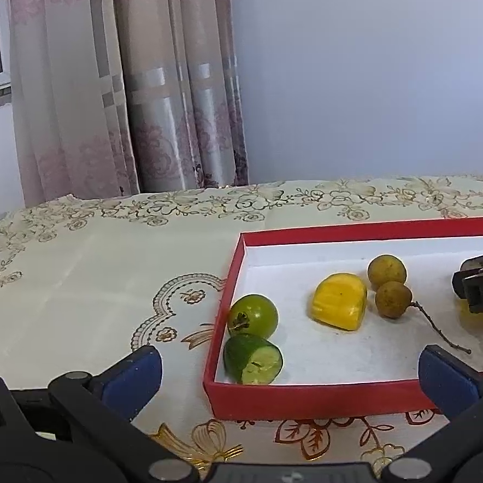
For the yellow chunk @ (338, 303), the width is 3.9 cm.
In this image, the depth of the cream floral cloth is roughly 37.6 cm.
